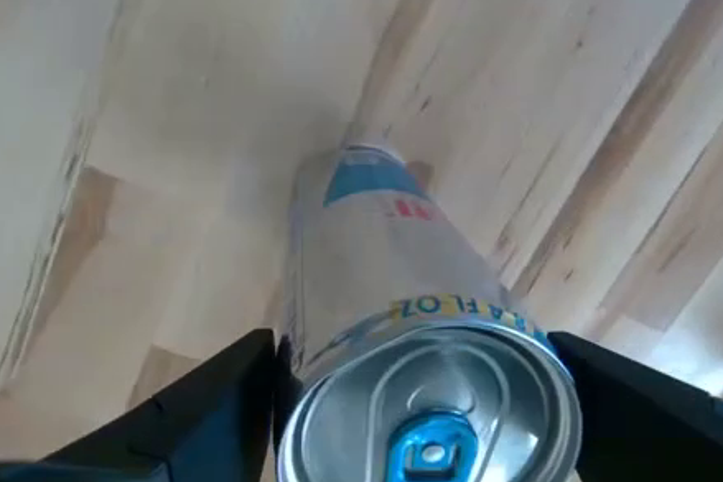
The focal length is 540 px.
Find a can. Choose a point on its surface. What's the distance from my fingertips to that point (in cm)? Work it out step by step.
Where the fingertips would meet: pixel (424, 354), depth ~ 10.9 cm
Can: pixel (430, 441), depth ~ 9.0 cm
Forward = object depth - fingertip depth = 9.0 - 10.9 = -1.9 cm
Right of the fingertips ~ -0.1 cm
Down from the fingertips ~ 1.1 cm
Distance = sqrt(forward**2 + right**2 + down**2) = sqrt((-1.9)**2 + (-0.1)**2 + 1.1**2) = 2.2 cm
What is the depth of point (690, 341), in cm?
26.6
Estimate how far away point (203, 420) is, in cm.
6.8
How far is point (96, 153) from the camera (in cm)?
18.8
